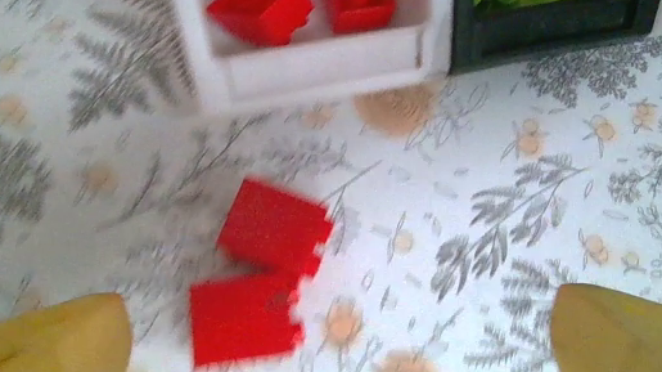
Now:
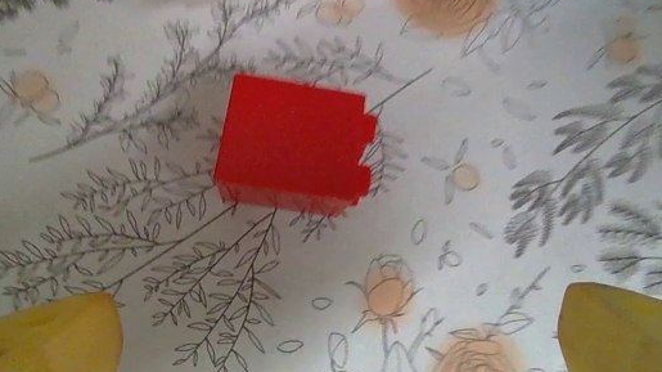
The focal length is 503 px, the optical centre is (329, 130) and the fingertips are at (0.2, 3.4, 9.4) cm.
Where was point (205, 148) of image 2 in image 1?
[216, 220]
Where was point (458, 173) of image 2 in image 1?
[398, 238]
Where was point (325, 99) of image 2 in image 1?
[293, 203]
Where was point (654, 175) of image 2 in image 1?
[547, 240]
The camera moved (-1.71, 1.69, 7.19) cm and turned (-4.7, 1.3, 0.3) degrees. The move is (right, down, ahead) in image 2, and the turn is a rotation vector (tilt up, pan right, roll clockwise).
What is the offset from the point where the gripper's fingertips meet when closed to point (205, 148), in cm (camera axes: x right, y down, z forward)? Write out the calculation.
Same point in image 1: (216, 220)
Lens distortion: small
Without the rotation = (216, 220) rotated by (4.7, -1.3, -0.3) degrees = (206, 179)
Parallax in y = 179 - 148 = 31 px
Pixels from centre = 179 - 130 = 49 px
Depth = (focal length × move down - pixels from centre × move ahead) / parallax = (503 × 1.69 - 49 × 7.19) / 31 = (850.07 - 352.31) / 31 = 497.76 / 31 = 16.1 cm
Right of the camera = (x - centre x) × depth / focal length = (205 - 329) × 16.1 / 503 = -4.0 cm
Down from the camera = (y - centre y) × depth / focal length = (148 - 130) × 16.1 / 503 = 0.6 cm
Offset = (right, down, depth) - fingertips = (-4.0, 0.6, 16.1) - (0.2, 3.4, 9.4) = (-4.2, -2.8, 6.7) cm
If I closed now, would that point be between the fingertips? no
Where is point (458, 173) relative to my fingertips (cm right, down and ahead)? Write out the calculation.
Same point in image 1: (398, 238)
Lens distortion: small
Without the rotation = (398, 238) rotated by (4.7, -1.3, -0.3) degrees = (386, 195)
Parallax in x = 386 - 458 = -72 px
Pixels from centre = 386 - 329 = 57 px
Depth = (focal length × move right - pixels from centre × move ahead) / parallax = (503 × (-1.71) - 57 × 7.19) / (-72) = (-860.13 - 409.83) / (-72) = -1269.96 / (-72) = 17.6 cm
Right of the camera = (x - centre x) × depth / focal length = (458 - 329) × 17.6 / 503 = 4.5 cm
Down from the camera = (y - centre y) × depth / focal length = (173 - 130) × 17.6 / 503 = 1.5 cm
Offset = (right, down, depth) - fingertips = (4.5, 1.5, 17.6) - (0.2, 3.4, 9.4) = (4.3, -1.9, 8.2) cm
If I closed now, would that point be between the fingertips? no
